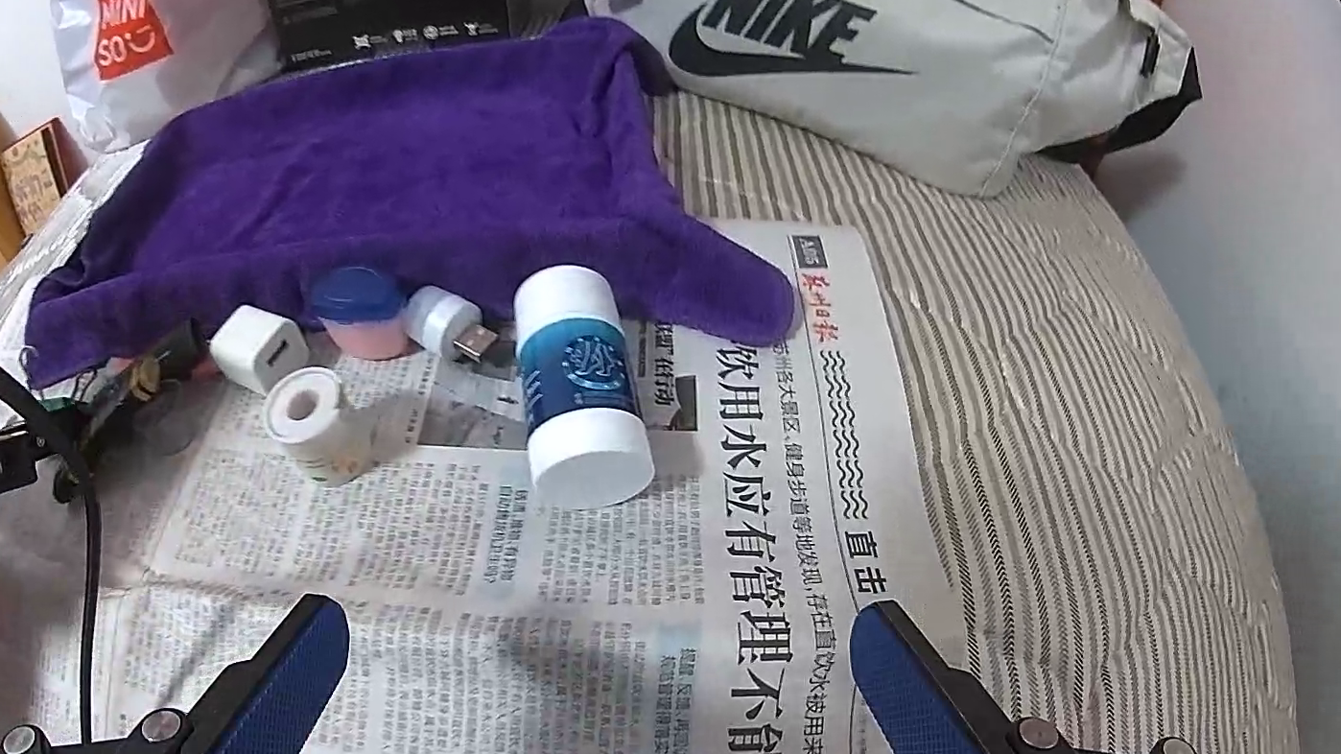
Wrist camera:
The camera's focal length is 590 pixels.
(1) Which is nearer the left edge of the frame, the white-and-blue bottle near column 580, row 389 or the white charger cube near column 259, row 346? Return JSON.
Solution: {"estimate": "the white charger cube"}
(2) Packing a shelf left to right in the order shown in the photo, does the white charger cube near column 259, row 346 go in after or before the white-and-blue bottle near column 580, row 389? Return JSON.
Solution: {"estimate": "before"}
